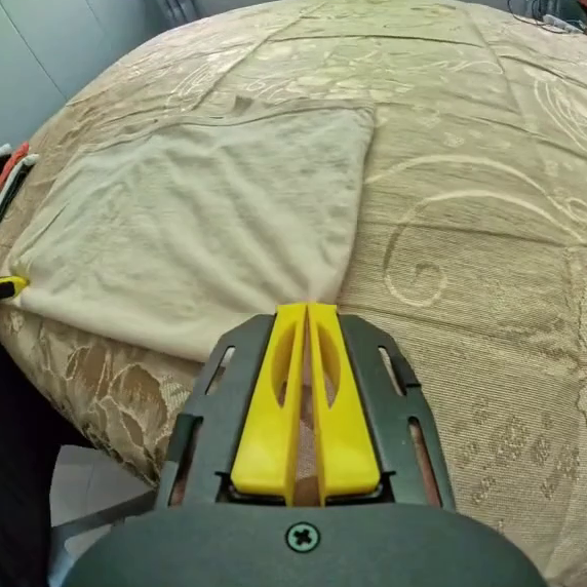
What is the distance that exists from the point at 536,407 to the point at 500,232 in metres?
0.18

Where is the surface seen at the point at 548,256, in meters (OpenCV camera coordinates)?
(0.264, -0.046, 0.225)

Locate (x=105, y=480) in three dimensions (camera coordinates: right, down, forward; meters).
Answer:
(-0.738, 0.689, 0.806)

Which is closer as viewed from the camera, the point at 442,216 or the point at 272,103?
the point at 442,216

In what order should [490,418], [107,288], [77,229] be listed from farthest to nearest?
[77,229] → [107,288] → [490,418]

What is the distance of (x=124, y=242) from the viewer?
1.129 feet

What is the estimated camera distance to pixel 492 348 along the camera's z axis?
0.650ft

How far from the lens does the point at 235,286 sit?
26.3 cm

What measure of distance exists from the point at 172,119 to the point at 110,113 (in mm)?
438

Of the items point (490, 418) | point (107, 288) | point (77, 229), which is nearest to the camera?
point (490, 418)

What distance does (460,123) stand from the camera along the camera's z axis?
34.2 centimetres

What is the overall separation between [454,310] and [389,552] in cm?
22.5

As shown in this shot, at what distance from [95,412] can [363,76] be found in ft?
2.21

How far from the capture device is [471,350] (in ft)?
0.66

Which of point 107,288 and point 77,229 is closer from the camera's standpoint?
point 107,288

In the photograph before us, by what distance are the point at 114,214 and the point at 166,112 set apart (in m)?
0.33

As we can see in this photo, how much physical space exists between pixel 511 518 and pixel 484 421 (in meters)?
0.08

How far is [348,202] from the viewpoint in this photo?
275 millimetres

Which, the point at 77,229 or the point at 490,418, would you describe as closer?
the point at 490,418

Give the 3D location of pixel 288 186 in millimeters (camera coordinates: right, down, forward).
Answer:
(-6, -121, 312)

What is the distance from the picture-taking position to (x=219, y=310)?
0.26m

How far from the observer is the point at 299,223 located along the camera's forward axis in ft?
0.92

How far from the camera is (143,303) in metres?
0.28
